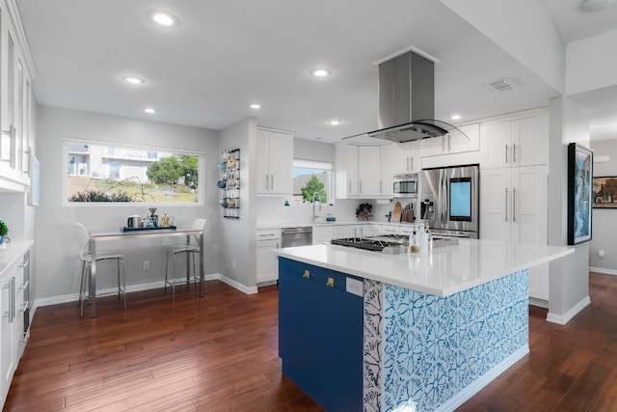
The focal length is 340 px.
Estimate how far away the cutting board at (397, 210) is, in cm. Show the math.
Opposite edges: (399, 201), (395, 222)
Physical span ≈ 38.4 cm
Span in the image = √((399 − 395)² + (222 − 201)²) = 21 px
Distance = focal length × physical span ÷ span in the image = 340 × 38.4 ÷ 21 = 621.7 cm
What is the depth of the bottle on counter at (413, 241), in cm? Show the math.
Opposite edges: (413, 228), (415, 252)
Physical span ≈ 17.3 cm
Span in the image = √((415 − 413)² + (252 − 228)²) = 24 px
Distance = focal length × physical span ÷ span in the image = 340 × 17.3 ÷ 24 = 245.1 cm
